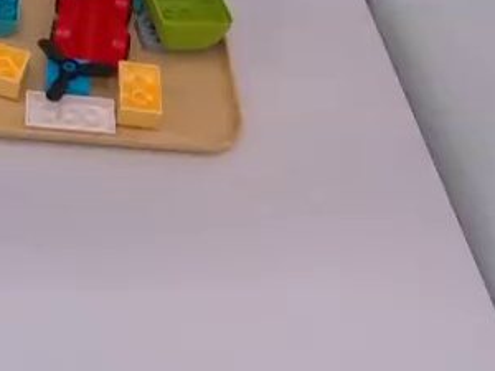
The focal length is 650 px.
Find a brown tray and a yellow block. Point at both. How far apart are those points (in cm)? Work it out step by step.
Brown tray: pixel (202, 111), depth ≈ 52.5 cm
Yellow block: pixel (139, 106), depth ≈ 48.0 cm
Offset across the image ≈ 4.6 cm
Depth offset = 52.5 - 48.0 = 4.5 cm
Distance = sqrt(offset across the image^2 + depth offset^2) = sqrt(4.6^2 + 4.5^2) = 6.4 cm
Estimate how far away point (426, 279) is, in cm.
50.0
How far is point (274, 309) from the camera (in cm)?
44.5
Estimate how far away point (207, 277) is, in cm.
44.4
